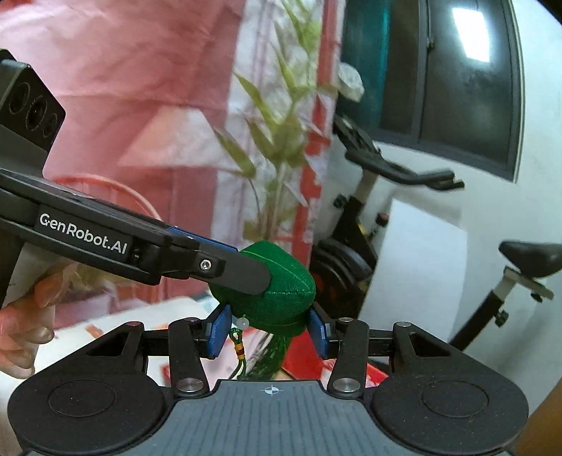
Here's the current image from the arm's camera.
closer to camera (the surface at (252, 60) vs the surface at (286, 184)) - the surface at (252, 60)
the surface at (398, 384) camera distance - 5.1cm
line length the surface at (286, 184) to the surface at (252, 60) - 35.1cm
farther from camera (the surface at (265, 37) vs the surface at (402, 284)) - the surface at (402, 284)
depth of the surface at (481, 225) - 81.4cm
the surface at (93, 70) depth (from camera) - 30.3cm
